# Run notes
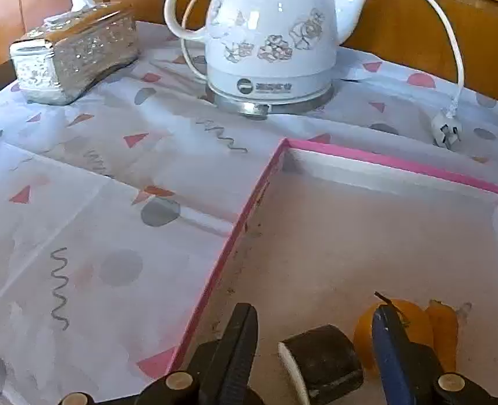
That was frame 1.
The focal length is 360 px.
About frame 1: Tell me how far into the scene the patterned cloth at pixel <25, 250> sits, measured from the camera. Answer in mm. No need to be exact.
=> The patterned cloth at pixel <25, 250> has a depth from the camera of 233 millimetres.
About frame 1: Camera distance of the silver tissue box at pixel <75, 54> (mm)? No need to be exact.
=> In camera coordinates, the silver tissue box at pixel <75, 54> has a depth of 400 millimetres.
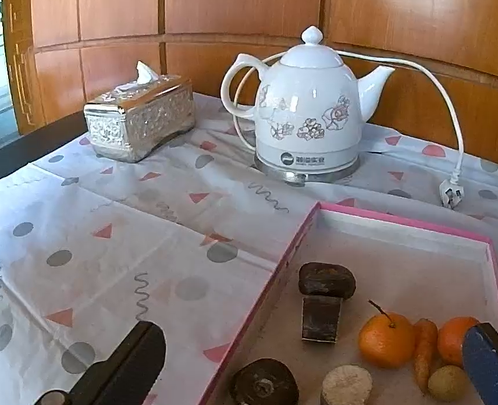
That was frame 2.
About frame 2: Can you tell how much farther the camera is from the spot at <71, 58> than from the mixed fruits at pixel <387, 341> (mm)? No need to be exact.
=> Seen from the camera, the spot at <71, 58> lies further off than the mixed fruits at pixel <387, 341> by about 755 millimetres.
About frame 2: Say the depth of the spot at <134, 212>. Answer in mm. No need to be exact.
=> The estimated depth of the spot at <134, 212> from the camera is 419 millimetres.
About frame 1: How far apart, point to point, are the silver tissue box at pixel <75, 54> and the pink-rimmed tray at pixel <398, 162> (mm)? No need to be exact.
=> The silver tissue box at pixel <75, 54> and the pink-rimmed tray at pixel <398, 162> are 408 millimetres apart.
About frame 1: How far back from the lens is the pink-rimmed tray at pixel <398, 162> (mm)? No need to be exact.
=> The depth of the pink-rimmed tray at pixel <398, 162> is 257 millimetres.
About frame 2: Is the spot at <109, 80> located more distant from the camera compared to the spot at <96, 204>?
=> Yes
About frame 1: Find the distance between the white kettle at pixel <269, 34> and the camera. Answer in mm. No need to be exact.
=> The distance between the lens and the white kettle at pixel <269, 34> is 315 millimetres.
